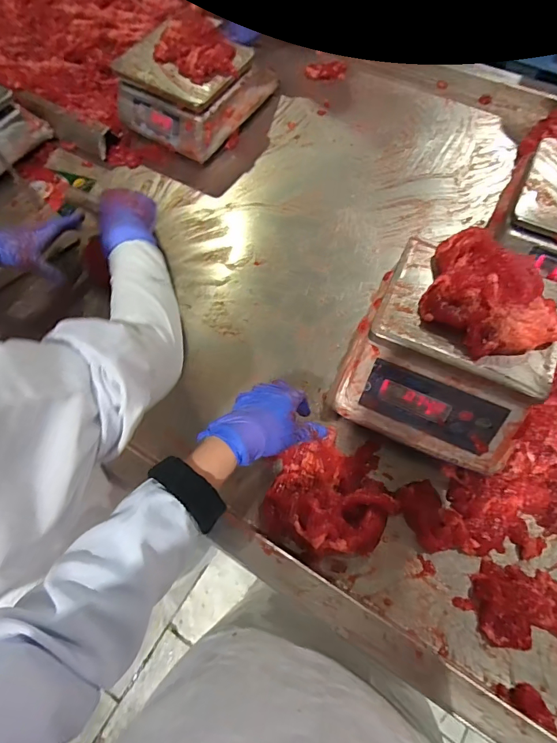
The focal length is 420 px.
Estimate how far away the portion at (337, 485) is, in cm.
53.7
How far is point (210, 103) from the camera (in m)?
0.79
